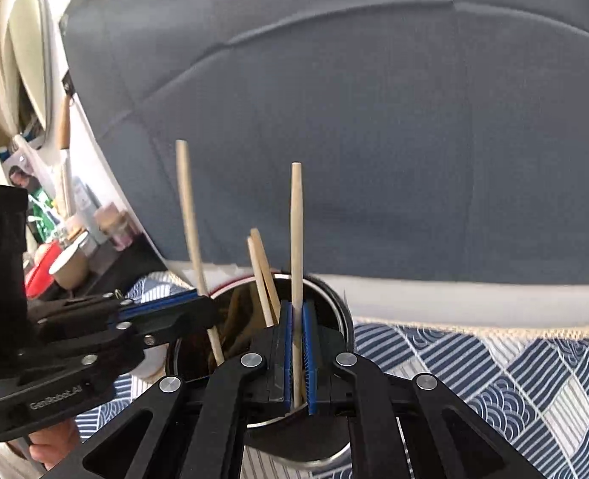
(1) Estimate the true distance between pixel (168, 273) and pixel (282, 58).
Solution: That's roughly 50.6 centimeters.
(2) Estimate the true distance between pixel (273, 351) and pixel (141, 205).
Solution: That's roughly 48.4 centimeters.
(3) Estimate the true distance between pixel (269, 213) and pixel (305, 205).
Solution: That's roughly 5.5 centimeters.
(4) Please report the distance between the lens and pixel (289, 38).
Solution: The camera is 18.1 centimeters from pixel (289, 38).
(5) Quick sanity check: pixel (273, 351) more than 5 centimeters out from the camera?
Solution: Yes
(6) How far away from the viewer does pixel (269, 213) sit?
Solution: Its depth is about 33.0 centimeters.
